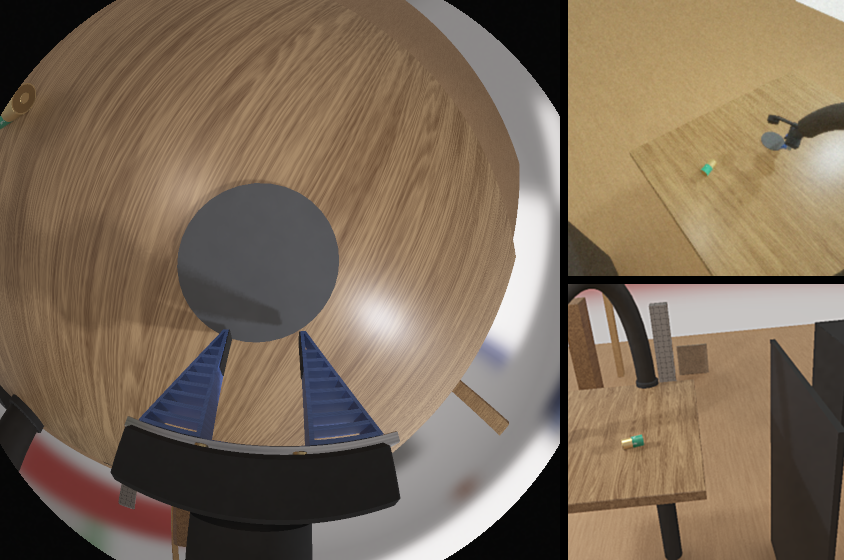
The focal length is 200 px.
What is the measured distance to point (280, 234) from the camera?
11.3 cm

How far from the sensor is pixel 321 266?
0.124 metres

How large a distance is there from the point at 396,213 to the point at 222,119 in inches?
5.35

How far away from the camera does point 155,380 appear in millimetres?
127

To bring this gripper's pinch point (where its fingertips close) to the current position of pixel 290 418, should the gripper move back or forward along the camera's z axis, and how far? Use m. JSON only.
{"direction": "forward", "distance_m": 0.049}

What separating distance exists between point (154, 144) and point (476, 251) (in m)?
0.346

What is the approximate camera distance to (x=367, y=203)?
12.3 cm

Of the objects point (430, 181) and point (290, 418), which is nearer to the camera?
point (430, 181)

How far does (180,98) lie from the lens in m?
0.077

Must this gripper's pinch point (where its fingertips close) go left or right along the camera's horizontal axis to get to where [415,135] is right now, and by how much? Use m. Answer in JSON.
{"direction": "right", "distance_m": 0.126}

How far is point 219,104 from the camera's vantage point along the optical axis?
0.276 ft

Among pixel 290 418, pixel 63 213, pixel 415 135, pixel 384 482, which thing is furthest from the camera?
pixel 290 418

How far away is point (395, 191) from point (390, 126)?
55 millimetres

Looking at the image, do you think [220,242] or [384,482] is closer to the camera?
[384,482]

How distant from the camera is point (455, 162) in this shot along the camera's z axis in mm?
130

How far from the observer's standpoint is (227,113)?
87 mm

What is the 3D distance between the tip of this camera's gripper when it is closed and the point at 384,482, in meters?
0.102

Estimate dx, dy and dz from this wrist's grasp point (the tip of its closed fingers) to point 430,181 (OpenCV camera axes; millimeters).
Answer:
(143, -122, 7)

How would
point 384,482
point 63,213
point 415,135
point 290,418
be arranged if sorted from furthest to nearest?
point 290,418 → point 415,135 → point 63,213 → point 384,482

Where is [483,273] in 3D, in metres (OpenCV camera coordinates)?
(0.307, -0.010, 0.194)

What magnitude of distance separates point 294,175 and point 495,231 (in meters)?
0.341

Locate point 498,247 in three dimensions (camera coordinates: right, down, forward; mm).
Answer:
(373, -56, 195)

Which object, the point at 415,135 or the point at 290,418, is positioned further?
the point at 290,418

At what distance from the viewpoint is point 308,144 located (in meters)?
0.103

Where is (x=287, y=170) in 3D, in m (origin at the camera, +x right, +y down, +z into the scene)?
(0.004, -0.064, 0.106)

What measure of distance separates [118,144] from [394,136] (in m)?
0.194

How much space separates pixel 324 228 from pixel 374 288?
6.5cm
